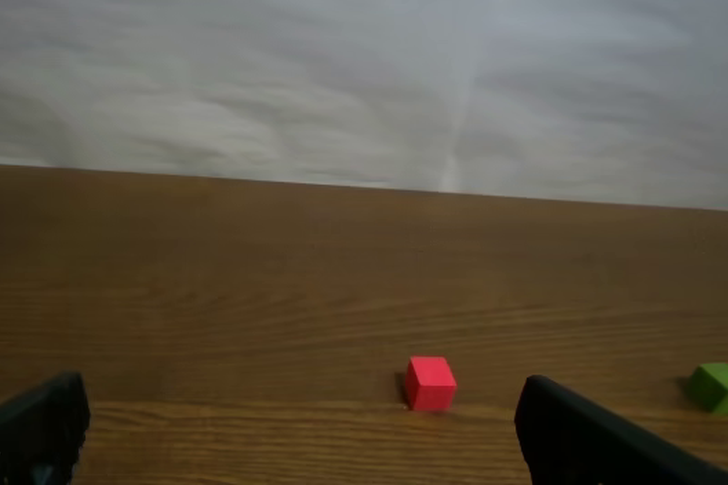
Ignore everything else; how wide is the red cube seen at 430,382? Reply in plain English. Side to side, the width of the red cube seen at 430,382 is about 3.4 centimetres.
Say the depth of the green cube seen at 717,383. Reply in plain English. The green cube seen at 717,383 lies at roughly 33.2 centimetres from the camera.
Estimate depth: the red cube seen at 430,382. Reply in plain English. The range from the camera to the red cube seen at 430,382 is 30.5 centimetres.
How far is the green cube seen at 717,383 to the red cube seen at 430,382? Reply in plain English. From the green cube seen at 717,383 to the red cube seen at 430,382 it is 22.6 centimetres.
